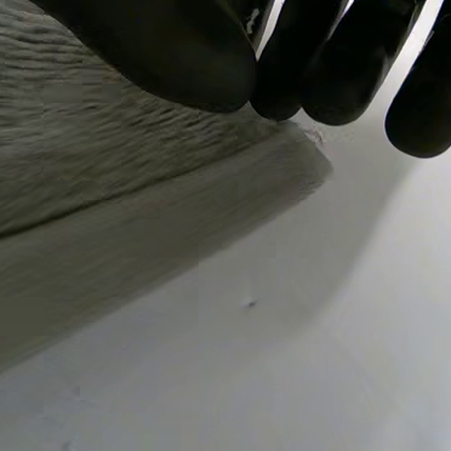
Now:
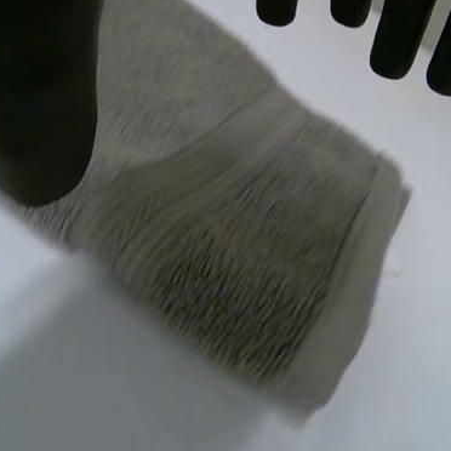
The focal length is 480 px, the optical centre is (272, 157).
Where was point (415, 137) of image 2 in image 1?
out of view
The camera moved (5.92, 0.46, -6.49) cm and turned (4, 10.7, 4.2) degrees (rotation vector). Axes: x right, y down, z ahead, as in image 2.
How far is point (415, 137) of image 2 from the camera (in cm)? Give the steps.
In image 1: out of view, so can't triangulate
Depth ≈ 39.9 cm
